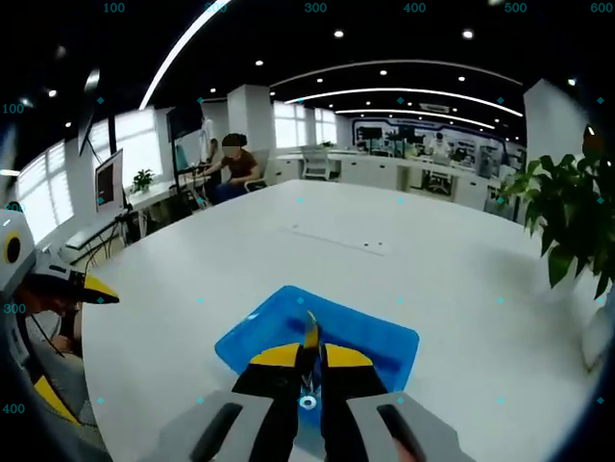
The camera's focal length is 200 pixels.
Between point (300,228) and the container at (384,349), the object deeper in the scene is point (300,228).
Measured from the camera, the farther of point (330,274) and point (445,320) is point (330,274).
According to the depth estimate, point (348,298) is 11 inches from the camera.
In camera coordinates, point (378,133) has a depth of 146 inches.
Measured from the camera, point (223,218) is 25 inches away.
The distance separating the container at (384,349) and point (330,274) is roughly 7 inches.
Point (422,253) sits 15 inches from the camera.
